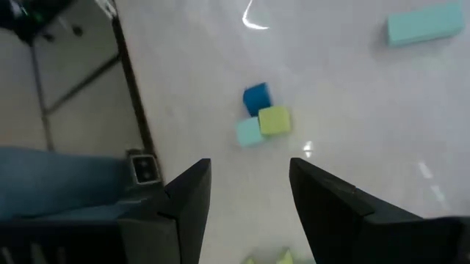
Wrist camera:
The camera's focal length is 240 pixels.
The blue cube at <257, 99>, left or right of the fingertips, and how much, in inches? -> The sideways correction needed to align the end effector with the blue cube at <257, 99> is 0.7 inches to the right.
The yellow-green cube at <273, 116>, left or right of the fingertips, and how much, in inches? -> The sideways correction needed to align the end effector with the yellow-green cube at <273, 116> is 1.3 inches to the right.
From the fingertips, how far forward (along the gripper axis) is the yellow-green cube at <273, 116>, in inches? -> In the pointing direction, the distance still to close between the jaws and the yellow-green cube at <273, 116> is 6.5 inches.
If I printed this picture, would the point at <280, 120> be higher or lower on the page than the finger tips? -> In the picture, the point at <280, 120> appears higher than the finger tips.
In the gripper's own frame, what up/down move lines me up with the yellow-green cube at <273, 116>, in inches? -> For the arm to point straight at the yellow-green cube at <273, 116>, its up/down shift in the gripper frame is 0.9 inches down.
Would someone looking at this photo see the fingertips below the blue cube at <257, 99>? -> Yes.
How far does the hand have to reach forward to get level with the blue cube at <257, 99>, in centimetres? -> The forward offset of the blue cube at <257, 99> from the gripper's fingertips along the tool axis is 19.9 centimetres.
